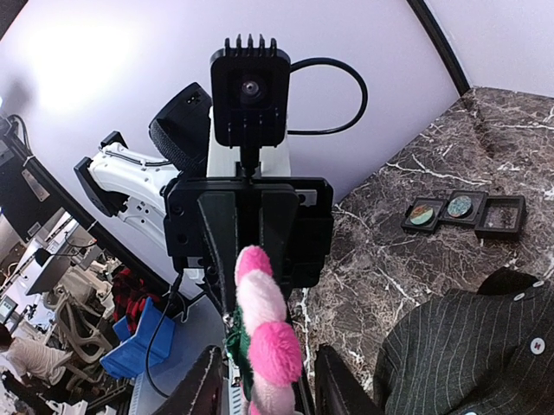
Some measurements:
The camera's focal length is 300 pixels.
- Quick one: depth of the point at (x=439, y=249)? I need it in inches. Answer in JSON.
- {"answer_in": 15.7}
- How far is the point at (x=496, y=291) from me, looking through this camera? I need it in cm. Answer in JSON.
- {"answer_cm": 23.2}
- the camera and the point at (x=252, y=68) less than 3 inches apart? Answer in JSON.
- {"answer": false}
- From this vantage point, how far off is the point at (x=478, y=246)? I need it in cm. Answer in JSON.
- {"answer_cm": 34.8}
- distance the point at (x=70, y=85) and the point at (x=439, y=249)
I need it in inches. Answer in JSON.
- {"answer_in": 32.4}
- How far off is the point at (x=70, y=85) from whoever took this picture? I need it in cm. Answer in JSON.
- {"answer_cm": 54.8}
